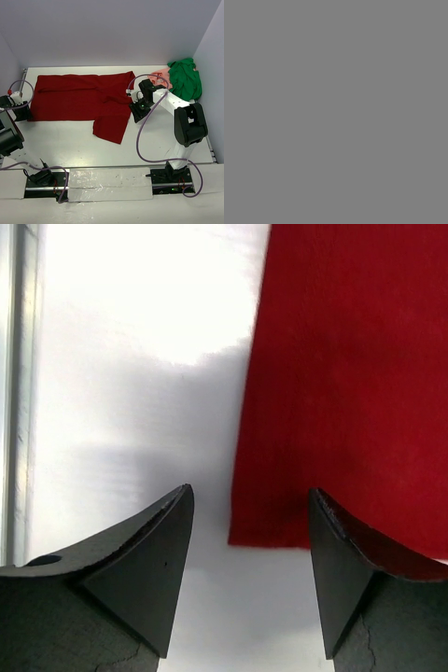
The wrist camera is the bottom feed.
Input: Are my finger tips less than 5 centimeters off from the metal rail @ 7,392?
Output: nope
